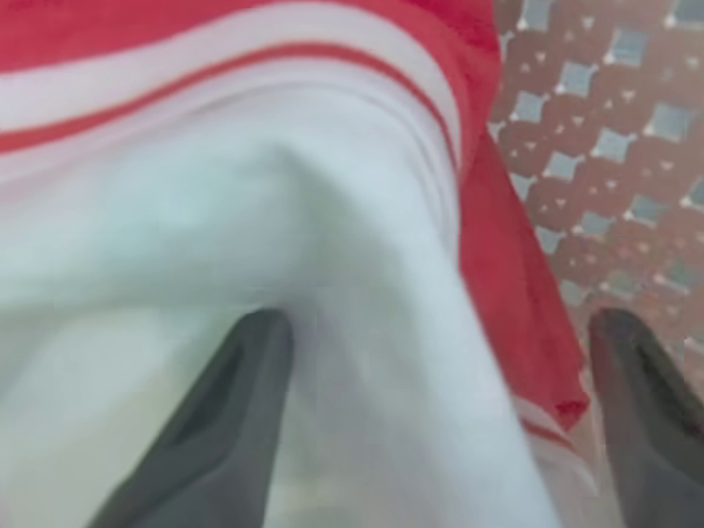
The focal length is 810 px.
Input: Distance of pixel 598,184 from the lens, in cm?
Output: Estimated at 12.7 centimetres.
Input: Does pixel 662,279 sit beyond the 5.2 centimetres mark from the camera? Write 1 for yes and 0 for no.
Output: 1
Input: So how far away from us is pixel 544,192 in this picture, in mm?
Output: The depth is 142 millimetres.
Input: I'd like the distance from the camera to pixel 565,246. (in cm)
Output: About 14.4 centimetres.
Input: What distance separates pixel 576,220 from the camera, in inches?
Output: Depth: 5.4 inches.
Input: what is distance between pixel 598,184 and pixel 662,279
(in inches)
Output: Best guess: 0.7 inches.
